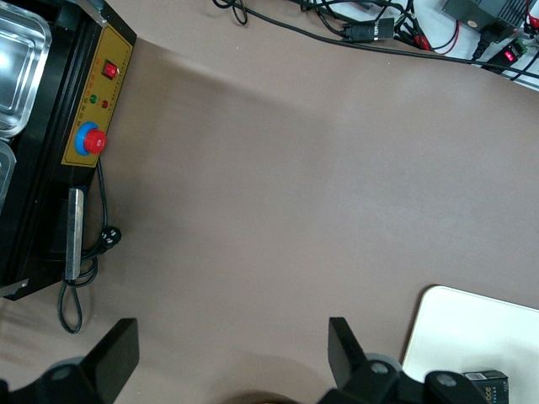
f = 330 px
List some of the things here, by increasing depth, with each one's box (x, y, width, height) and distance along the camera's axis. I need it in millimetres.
- metal tray: [0, 141, 16, 71], 403 mm
- metal tray: [0, 1, 51, 137], 419 mm
- small black box: [463, 370, 46, 34], 593 mm

